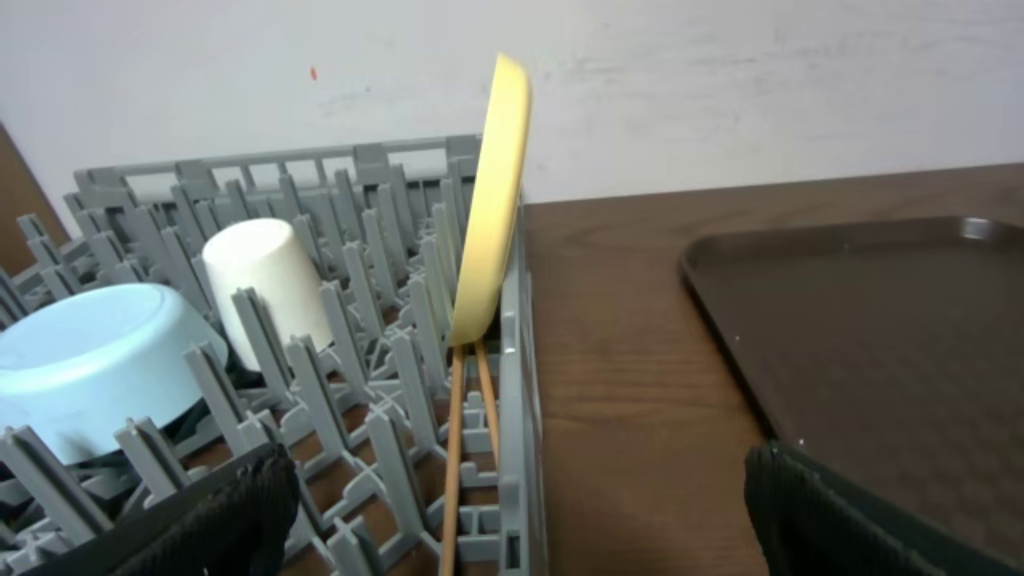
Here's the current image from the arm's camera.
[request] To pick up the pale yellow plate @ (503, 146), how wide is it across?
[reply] about 21 mm
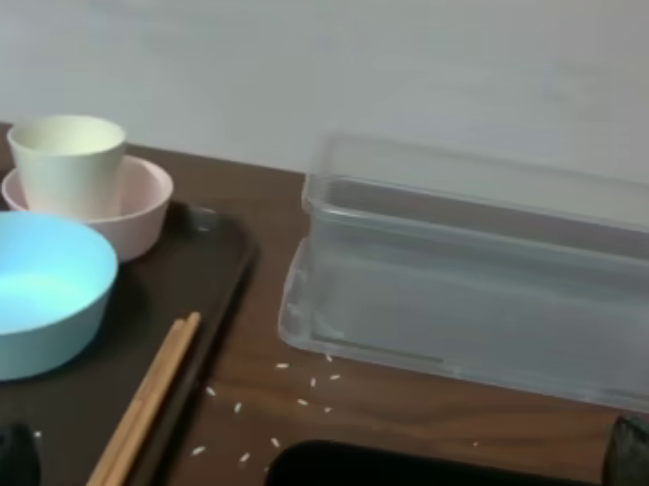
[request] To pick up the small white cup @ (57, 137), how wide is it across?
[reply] about 63 mm
